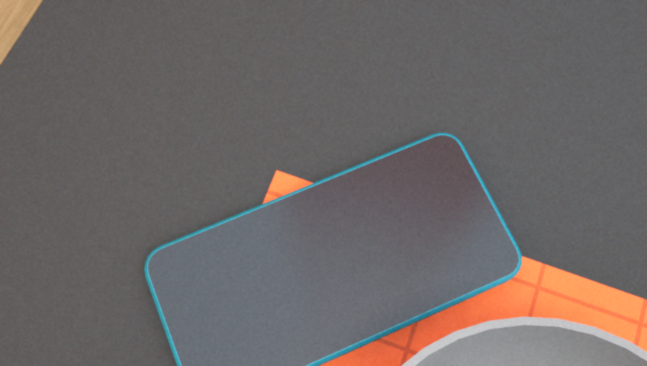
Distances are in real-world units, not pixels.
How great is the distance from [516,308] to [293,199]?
0.112 m

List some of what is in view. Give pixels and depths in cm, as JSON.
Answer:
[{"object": "phone", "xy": [334, 262], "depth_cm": 31.7}]

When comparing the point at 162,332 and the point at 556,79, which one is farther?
the point at 556,79

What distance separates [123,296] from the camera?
0.320 m

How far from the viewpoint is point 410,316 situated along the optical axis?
30.9cm

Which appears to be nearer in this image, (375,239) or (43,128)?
(375,239)

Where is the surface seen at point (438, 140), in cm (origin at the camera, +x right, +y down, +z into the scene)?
(5.5, -2.0, 33.6)

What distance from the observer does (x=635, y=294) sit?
1.053 feet

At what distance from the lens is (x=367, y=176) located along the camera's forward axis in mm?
330

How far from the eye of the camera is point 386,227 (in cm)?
32.2

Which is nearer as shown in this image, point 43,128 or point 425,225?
point 425,225

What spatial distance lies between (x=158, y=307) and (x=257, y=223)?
0.188 feet

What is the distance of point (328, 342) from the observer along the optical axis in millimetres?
305

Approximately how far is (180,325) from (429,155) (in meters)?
0.138

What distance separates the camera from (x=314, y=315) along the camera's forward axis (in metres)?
0.309

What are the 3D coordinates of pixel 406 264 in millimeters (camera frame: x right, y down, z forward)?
(37, 36, 316)

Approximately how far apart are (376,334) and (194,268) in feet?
0.282

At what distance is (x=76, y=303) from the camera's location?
1.047 ft
